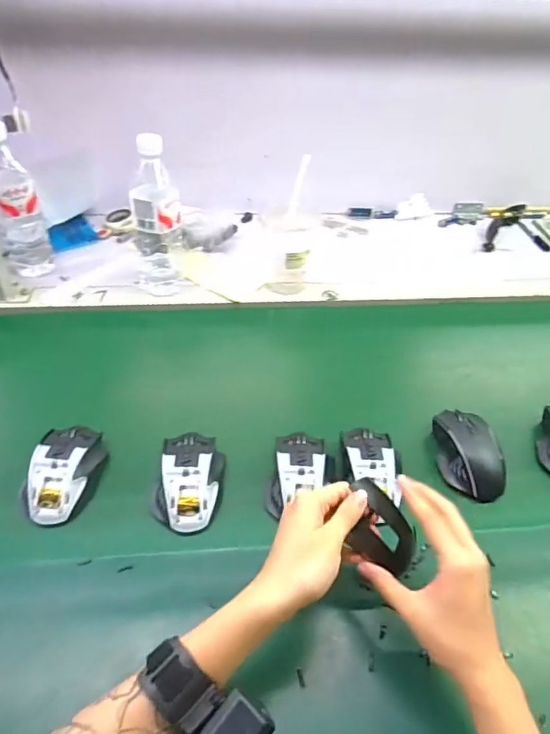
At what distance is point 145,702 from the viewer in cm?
34.1

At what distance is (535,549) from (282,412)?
494 millimetres

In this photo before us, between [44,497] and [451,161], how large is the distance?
2.980ft

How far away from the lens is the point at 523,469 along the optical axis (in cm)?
61.2

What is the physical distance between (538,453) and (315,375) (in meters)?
0.413

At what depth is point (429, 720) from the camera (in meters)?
0.418

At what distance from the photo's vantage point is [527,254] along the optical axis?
3.071 ft

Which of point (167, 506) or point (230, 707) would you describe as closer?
point (230, 707)

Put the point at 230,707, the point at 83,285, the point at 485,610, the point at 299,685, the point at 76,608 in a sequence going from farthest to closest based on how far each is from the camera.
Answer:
the point at 83,285
the point at 76,608
the point at 299,685
the point at 485,610
the point at 230,707

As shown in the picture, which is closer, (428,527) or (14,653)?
(428,527)

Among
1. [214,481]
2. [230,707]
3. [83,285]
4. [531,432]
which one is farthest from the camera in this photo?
[83,285]

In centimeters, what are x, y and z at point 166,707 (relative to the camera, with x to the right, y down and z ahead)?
(-7.2, 22.5, 34.0)

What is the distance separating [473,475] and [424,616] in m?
0.224

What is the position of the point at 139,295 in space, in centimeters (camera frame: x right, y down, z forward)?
(-20.8, -10.9, 79.2)

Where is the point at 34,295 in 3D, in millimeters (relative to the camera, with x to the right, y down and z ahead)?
(-367, -109, 785)

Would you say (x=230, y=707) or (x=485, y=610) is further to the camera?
(x=485, y=610)

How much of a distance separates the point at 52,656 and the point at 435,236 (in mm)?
888

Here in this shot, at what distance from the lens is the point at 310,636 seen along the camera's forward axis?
0.468 meters

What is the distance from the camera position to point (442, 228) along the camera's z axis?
1.001 metres

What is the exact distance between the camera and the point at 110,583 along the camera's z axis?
1.604 ft

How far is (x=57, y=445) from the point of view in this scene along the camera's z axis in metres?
0.556

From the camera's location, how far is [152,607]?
48.0 centimetres

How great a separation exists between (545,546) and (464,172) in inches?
29.25
